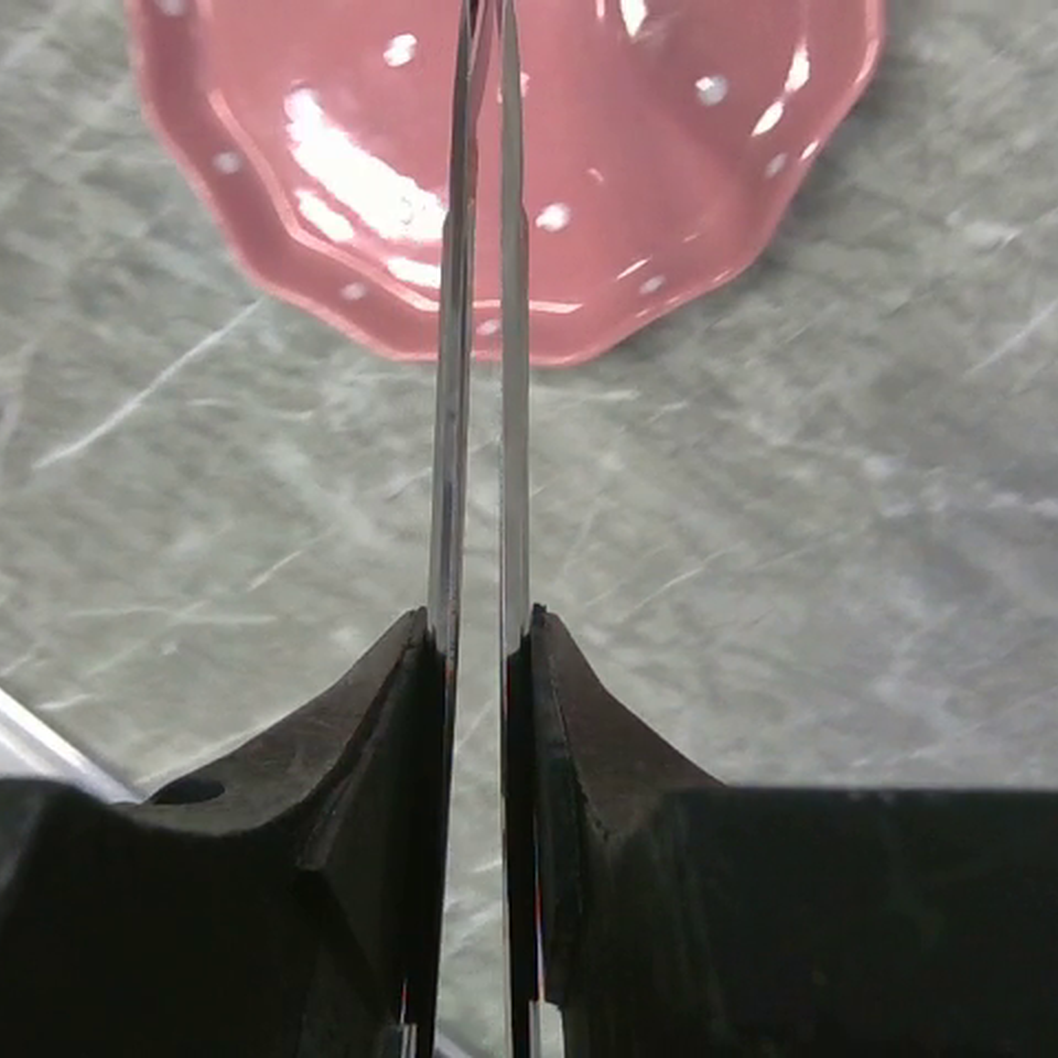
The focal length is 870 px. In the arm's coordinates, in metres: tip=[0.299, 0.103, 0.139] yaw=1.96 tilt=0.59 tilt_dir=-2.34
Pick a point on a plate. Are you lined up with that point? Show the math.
Plate: pixel (677, 115)
Where the gripper would land: (605, 447)
Offset right in the picture: about 0.018 m
Offset up in the picture: about 0.091 m
Picture right, in the arm's axes = (cos(yaw), sin(yaw)) = (cos(1.96), sin(1.96)) = (-0.379, 0.925)
Picture up, in the arm's axes = (-sin(yaw), cos(yaw)) = (-0.925, -0.379)
Move = offset right * picture right + offset up * picture up = 0.018 * (-0.379, 0.925) + 0.091 * (-0.925, -0.379) = (-0.091, -0.018) m
Goal = tip + move = (0.299, 0.103) + (-0.091, -0.018) = (0.208, 0.085) m
Length of the move = sqrt((-0.091)^2 + (-0.018)^2) = 0.093 m
Lined up (within 0.02 m)? 0.093 >= 0.02, so no
